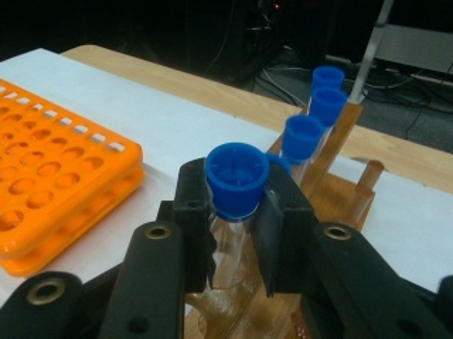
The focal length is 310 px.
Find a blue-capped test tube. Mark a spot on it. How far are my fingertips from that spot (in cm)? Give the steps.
Where the fingertips would meet: at (223, 187), depth: about 11.2 cm
Blue-capped test tube: at (235, 165), depth: about 9.2 cm
Forward = object depth - fingertip depth = 9.2 - 11.2 = -2.0 cm
Right of the fingertips: about 0.2 cm
Down from the fingertips: about -0.7 cm
Straight-line distance = sqrt(forward^2 + right^2 + down^2) = sqrt((-2.0)^2 + 0.2^2 + (-0.7)^2) = 2.1 cm
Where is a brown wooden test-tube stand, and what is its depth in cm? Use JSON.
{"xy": [234, 314], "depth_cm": 9.4}
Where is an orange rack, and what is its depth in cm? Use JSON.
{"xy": [26, 170], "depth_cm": 22.8}
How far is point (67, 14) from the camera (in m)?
1.299
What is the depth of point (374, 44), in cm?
136.1
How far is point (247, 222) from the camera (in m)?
0.090
